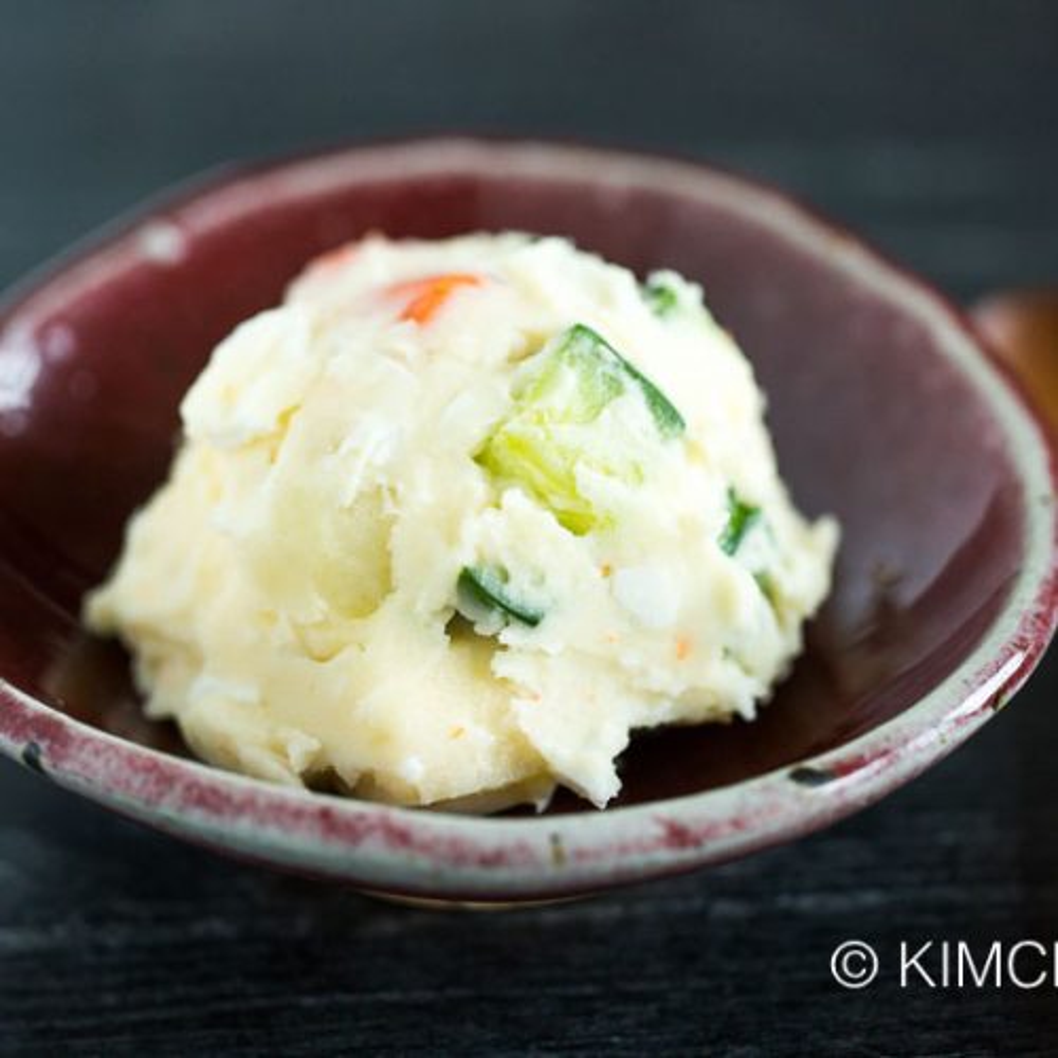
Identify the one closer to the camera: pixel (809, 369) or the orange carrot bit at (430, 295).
the orange carrot bit at (430, 295)
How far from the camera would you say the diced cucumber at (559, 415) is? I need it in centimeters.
around 21.1 centimeters
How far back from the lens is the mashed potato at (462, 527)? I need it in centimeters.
around 20.6 centimeters
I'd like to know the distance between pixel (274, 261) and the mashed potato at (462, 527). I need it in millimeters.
around 69 millimeters
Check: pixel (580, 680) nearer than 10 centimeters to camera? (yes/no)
no
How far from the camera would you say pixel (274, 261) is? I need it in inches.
around 10.4 inches
